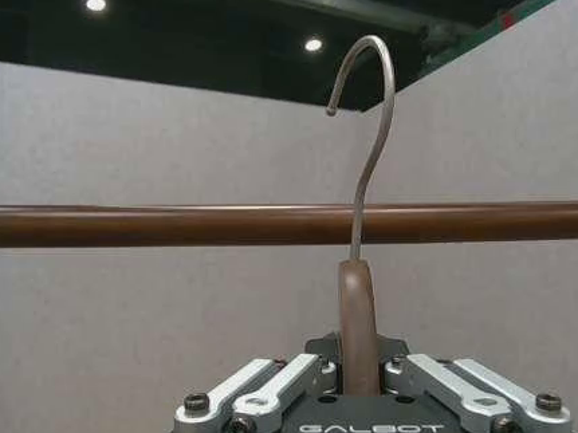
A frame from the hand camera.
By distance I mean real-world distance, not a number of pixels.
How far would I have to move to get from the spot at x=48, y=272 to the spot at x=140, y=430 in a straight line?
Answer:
Looks like 0.39m.
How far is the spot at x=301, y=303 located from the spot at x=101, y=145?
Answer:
That's roughly 0.61m.
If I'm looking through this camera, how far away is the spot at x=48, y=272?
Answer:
Around 1.14m.
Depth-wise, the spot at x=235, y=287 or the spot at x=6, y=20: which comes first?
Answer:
I'd say the spot at x=235, y=287.
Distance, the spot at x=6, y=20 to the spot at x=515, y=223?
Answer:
roughly 3.61m
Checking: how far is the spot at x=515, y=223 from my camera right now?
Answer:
0.29m from the camera.
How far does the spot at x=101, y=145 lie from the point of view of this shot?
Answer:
Close to 1.21m.
